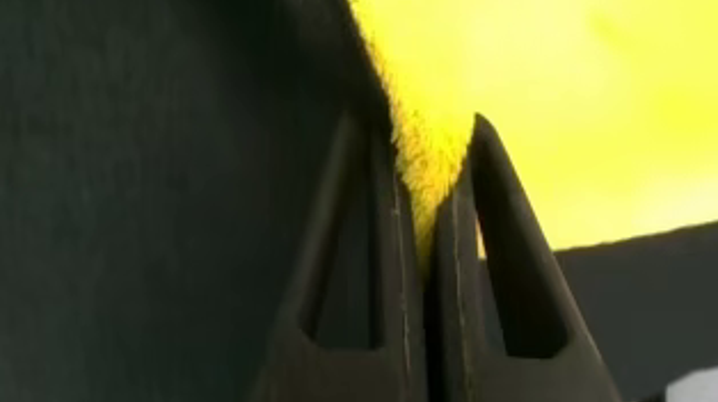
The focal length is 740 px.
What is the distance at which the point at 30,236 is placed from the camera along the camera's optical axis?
0.706ft

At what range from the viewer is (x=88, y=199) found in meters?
0.22

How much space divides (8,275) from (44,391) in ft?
0.13

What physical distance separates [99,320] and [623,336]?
0.753ft

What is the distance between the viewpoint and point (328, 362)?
8.9 centimetres

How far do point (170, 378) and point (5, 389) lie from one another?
0.05 m

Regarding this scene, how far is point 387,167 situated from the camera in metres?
0.11

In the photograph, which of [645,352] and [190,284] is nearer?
[190,284]

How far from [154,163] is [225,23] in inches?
1.97

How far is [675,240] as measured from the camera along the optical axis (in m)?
0.34

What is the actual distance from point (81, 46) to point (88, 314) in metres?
0.08

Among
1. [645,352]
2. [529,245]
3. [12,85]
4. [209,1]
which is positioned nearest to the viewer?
[529,245]

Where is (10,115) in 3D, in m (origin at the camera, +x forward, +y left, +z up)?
(0.208, 0.101, 0.025)

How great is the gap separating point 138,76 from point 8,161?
0.150 feet

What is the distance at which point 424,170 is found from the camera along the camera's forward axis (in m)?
0.11

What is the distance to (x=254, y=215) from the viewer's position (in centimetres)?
24.8

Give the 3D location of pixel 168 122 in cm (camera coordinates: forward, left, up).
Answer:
(23.0, 6.0, 2.5)

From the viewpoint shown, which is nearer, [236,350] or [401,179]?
[401,179]

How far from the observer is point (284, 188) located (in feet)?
0.82

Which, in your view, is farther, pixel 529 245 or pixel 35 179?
pixel 35 179

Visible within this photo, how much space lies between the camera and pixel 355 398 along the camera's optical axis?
0.09 metres

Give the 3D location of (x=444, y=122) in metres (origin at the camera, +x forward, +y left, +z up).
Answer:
(0.119, -0.014, 0.013)

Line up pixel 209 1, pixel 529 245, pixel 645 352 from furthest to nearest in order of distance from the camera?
pixel 645 352
pixel 209 1
pixel 529 245
